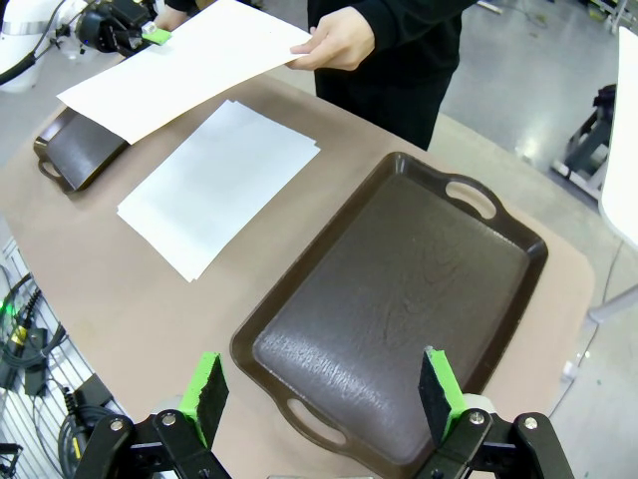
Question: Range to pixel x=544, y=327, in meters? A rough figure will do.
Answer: The depth of pixel x=544, y=327 is 0.39 meters.

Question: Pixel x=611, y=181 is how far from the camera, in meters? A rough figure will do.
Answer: The distance between the lens and pixel x=611, y=181 is 0.46 meters.

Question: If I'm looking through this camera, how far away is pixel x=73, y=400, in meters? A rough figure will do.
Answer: Pixel x=73, y=400 is at a depth of 0.45 meters.

